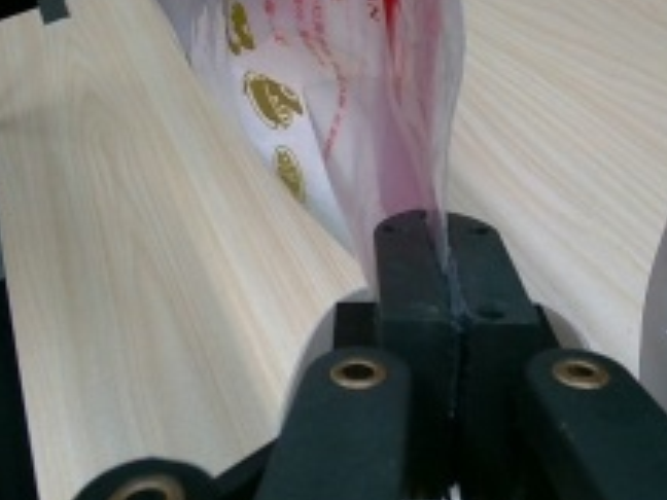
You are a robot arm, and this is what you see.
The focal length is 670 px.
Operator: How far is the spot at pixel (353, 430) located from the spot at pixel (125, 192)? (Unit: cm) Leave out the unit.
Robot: 34.6
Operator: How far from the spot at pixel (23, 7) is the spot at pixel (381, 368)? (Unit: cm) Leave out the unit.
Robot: 122.2
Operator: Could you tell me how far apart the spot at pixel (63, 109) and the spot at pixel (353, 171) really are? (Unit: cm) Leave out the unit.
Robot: 36.3
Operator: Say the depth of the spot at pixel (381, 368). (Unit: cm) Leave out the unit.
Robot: 7.3
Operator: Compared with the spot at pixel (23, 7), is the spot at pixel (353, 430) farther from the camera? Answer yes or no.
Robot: No.
